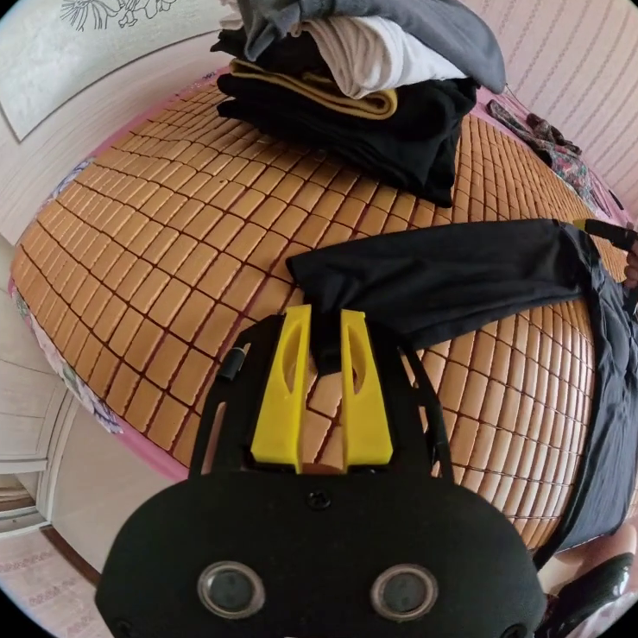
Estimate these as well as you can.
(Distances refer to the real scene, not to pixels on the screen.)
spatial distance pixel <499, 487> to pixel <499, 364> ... 13.3 cm.
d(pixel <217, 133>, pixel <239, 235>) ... 21.4 cm.
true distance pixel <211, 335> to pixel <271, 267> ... 8.4 cm.
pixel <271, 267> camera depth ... 22.4 cm.
